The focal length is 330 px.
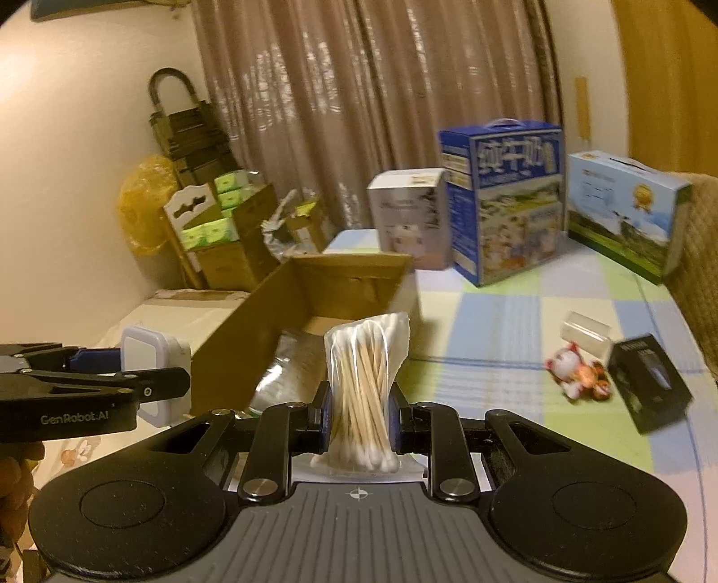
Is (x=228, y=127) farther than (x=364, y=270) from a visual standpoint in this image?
Yes

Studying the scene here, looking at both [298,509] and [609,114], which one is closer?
[298,509]

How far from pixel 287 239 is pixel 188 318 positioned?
539mm

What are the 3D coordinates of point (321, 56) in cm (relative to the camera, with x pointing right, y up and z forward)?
(-19.4, 126.8, 132.0)

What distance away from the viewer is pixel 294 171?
1.787m

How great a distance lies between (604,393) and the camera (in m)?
0.333

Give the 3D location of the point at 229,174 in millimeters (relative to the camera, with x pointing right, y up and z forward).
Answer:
(-619, 641, 1410)

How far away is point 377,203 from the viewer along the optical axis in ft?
2.063

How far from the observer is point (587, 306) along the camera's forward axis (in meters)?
0.483

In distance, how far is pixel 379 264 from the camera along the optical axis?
1.623ft

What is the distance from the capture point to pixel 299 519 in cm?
4.8

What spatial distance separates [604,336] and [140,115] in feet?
6.895

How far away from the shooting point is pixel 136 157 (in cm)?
135.1

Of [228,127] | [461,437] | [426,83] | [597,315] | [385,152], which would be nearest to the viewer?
[461,437]

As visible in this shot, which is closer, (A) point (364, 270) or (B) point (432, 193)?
(A) point (364, 270)

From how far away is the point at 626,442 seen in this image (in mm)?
280

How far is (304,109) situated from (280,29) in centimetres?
50.7

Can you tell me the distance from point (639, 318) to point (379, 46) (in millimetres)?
1499

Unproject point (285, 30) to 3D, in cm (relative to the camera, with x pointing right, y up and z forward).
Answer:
(-39.1, 147.1, 127.2)

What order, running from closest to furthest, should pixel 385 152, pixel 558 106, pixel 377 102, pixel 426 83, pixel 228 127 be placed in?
pixel 558 106 → pixel 426 83 → pixel 377 102 → pixel 385 152 → pixel 228 127

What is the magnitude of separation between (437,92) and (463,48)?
261 millimetres

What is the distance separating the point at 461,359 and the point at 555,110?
1.337 m

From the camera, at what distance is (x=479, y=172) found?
47.1 centimetres
